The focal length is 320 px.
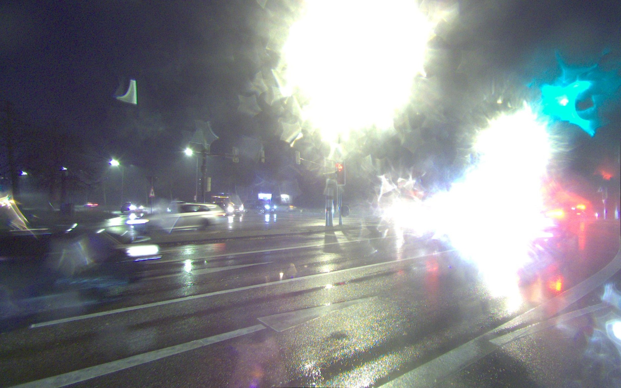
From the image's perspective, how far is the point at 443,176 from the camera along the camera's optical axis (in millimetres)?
44217

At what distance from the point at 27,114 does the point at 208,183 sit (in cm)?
1497

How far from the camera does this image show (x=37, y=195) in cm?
3641

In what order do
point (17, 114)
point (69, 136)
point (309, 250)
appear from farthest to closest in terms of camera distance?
point (69, 136), point (17, 114), point (309, 250)

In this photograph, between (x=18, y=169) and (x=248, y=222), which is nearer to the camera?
(x=248, y=222)

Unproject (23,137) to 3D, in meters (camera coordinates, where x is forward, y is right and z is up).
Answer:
(24.22, -21.98, 4.29)

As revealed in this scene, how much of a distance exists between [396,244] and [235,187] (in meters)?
53.7

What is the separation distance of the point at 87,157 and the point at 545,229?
3850cm

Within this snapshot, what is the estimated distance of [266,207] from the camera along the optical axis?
39.2 metres

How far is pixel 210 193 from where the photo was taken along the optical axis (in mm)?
45414

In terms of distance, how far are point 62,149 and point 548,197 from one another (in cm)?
3999

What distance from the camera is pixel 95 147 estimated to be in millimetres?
33398

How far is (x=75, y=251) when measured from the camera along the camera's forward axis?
4.37 m

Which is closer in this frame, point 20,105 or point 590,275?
point 590,275

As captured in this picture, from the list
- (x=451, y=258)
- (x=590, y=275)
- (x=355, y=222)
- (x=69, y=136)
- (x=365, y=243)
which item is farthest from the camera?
(x=69, y=136)

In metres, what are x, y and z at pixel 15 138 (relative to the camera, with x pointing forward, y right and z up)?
(23.90, -22.31, 4.18)

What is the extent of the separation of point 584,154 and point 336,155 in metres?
55.0

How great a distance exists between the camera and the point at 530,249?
377 inches

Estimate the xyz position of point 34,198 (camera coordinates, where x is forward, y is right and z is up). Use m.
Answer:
(37.80, -33.08, -0.22)

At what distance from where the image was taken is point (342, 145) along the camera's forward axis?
17.2 meters

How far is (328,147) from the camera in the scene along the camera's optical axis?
57.8ft

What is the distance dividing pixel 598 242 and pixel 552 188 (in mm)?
3232

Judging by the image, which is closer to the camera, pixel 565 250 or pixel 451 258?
pixel 451 258
